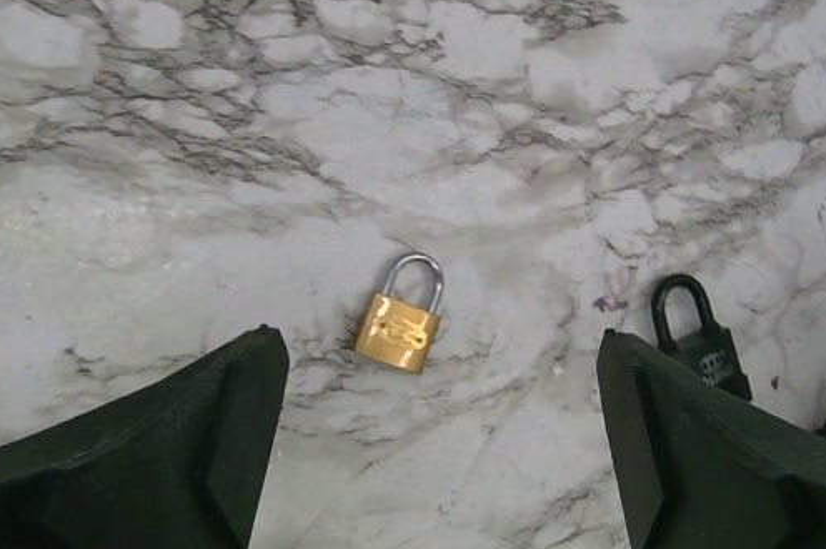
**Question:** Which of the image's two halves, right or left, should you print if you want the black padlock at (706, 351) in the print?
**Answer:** right

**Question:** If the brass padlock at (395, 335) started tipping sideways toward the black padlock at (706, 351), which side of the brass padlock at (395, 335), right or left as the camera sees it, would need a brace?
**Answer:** right

